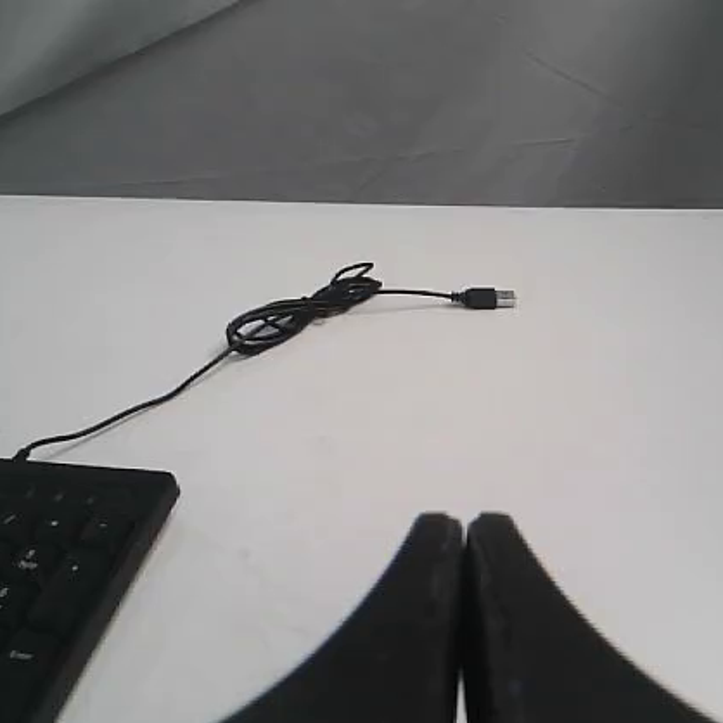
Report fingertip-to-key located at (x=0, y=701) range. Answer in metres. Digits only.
0.232
